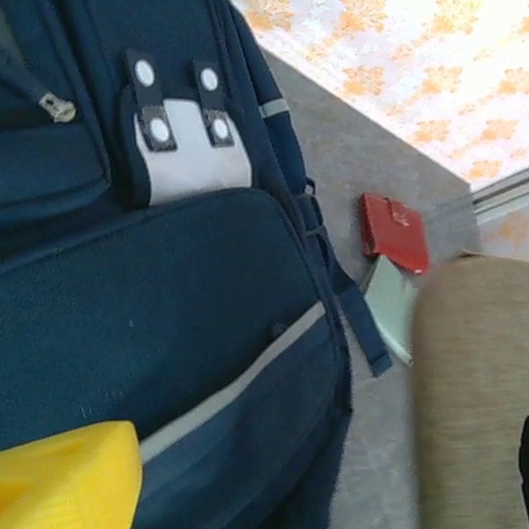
The forward distance from the fingertips along the gripper's pointing direction to the bag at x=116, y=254 is 5.9 in.
The gap from the gripper tips to the strap at x=348, y=291 is around 16.2 in.
In this image, the bag sits on the gripper's left.
